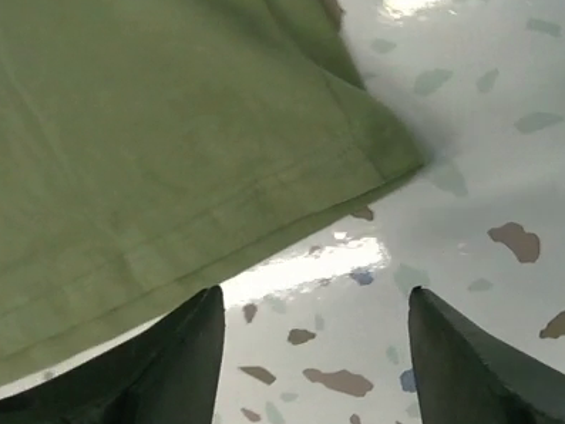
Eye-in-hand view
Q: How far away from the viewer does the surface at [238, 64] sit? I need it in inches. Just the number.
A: 8.7
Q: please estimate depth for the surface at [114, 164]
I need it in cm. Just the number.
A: 25.6
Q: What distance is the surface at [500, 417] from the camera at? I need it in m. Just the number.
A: 0.073
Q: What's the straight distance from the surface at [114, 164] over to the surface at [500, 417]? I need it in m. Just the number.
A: 0.217
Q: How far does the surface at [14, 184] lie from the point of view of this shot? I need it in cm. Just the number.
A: 28.3
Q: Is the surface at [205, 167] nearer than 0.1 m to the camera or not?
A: no
